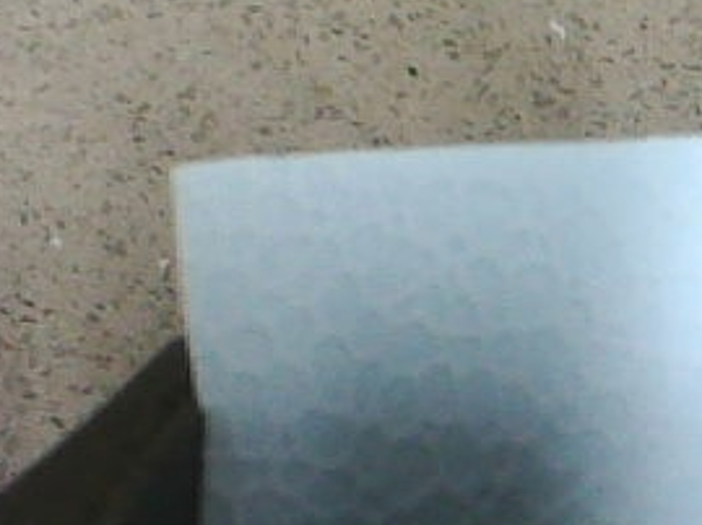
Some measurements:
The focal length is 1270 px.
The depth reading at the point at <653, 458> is 10.0 centimeters.
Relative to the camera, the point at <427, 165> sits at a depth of 9.9 centimeters.
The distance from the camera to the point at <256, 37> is 28.0 centimeters.
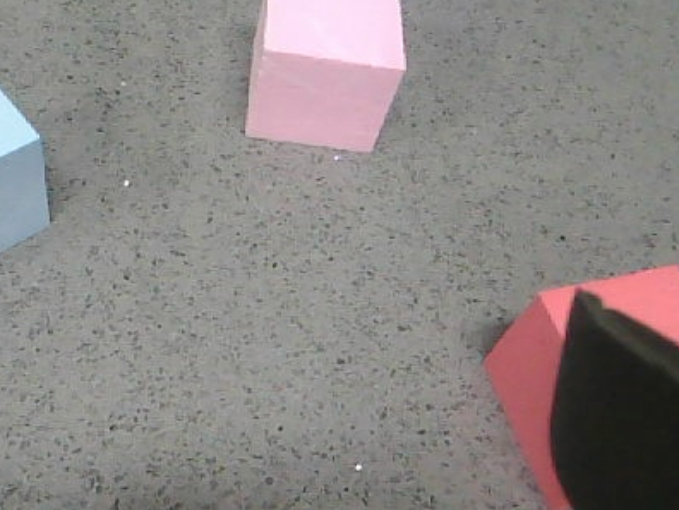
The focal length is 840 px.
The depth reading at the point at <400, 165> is 40.9 centimeters.
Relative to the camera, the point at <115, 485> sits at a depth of 30.3 centimeters.
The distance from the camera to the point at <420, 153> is 41.6 centimeters.
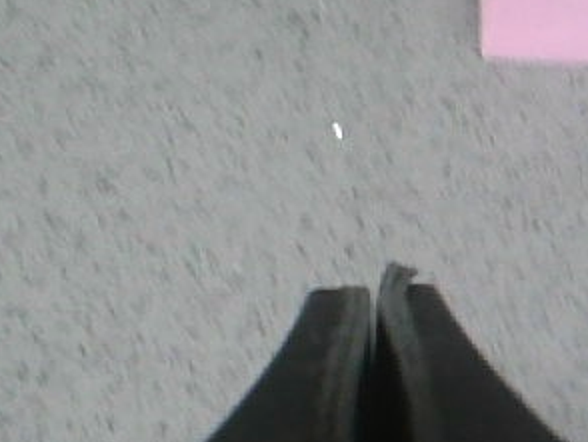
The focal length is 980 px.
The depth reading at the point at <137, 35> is 37.5 centimeters.
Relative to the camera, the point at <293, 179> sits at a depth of 33.9 centimeters.
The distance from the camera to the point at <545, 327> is 30.7 centimeters.
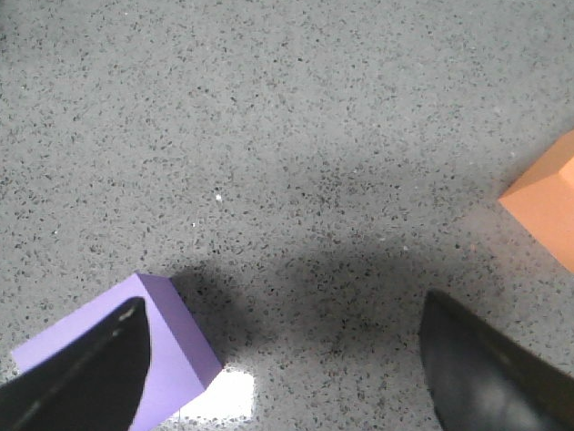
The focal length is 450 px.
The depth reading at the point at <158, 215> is 26.2 centimeters.
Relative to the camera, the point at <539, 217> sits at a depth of 24.7 centimeters.
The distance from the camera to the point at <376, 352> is 25.2 centimeters.
